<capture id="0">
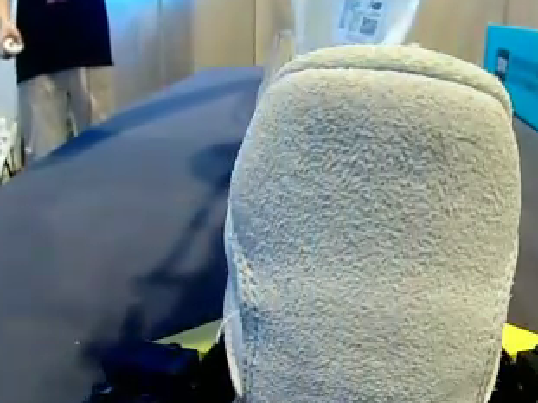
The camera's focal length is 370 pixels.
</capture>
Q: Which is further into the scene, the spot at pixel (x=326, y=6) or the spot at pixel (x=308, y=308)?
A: It would be the spot at pixel (x=326, y=6).
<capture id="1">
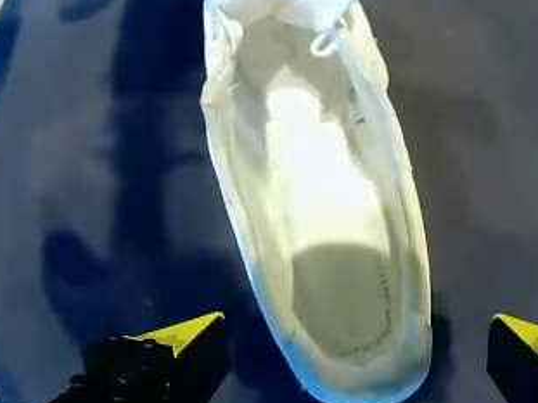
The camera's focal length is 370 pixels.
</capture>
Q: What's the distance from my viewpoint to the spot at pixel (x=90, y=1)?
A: Roughly 11.6 inches.
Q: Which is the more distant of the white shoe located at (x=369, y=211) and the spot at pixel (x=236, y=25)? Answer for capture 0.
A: The spot at pixel (x=236, y=25) is more distant.
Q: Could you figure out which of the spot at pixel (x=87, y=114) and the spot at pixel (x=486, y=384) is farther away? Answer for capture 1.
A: It's the spot at pixel (x=87, y=114).
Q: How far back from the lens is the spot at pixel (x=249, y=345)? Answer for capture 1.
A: Roughly 8.7 inches from the viewpoint.
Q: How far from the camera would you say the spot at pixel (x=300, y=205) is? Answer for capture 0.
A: 2.8 inches or so.
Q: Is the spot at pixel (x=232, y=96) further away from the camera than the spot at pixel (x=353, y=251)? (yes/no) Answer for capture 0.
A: yes
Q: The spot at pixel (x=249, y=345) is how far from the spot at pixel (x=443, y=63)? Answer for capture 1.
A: Close to 9.2 inches.
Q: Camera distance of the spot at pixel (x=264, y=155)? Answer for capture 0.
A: Estimated at 2.9 inches.
